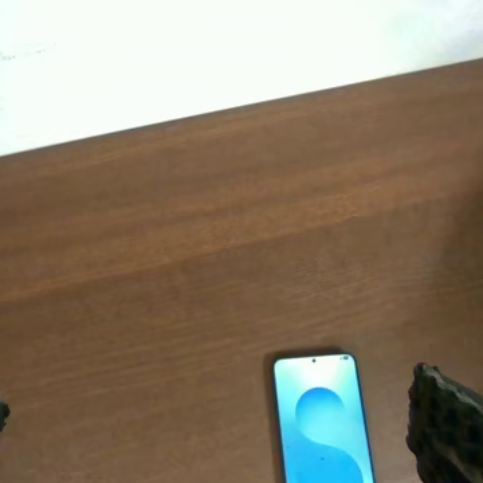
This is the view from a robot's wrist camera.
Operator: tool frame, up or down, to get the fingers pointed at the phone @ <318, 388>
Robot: Down
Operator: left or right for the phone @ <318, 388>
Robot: Right
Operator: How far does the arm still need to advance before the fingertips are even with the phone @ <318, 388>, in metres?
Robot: 0.214 metres
